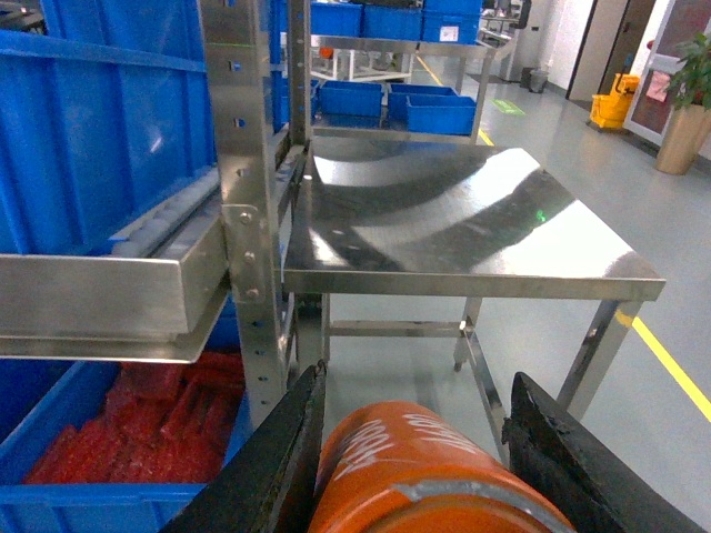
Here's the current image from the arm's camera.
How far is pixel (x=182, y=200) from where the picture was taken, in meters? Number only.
0.546
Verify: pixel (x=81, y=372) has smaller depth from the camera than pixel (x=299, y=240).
No.
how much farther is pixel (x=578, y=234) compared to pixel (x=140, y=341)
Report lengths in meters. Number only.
0.357
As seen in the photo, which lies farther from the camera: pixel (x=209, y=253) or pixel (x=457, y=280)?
pixel (x=457, y=280)
